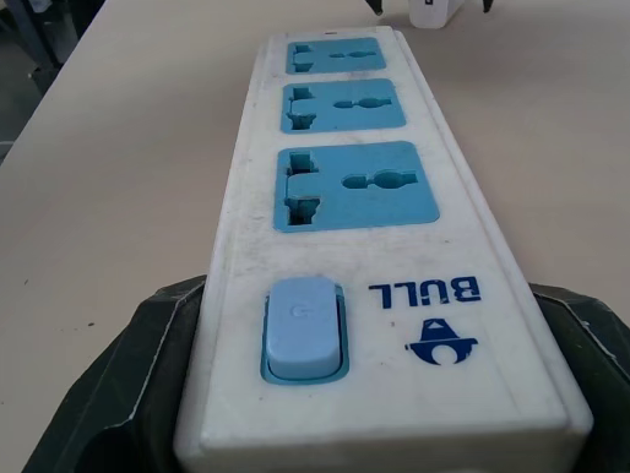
Q: What's the z-distance of point (x=311, y=113) from the camera? No need to be exact.
A: 133mm
Q: What's the z-distance of point (x=310, y=468) from the camera? No need to be exact.
A: 62mm
Q: What's the z-distance of point (x=365, y=112) from the camera? No need to be exact.
A: 134mm
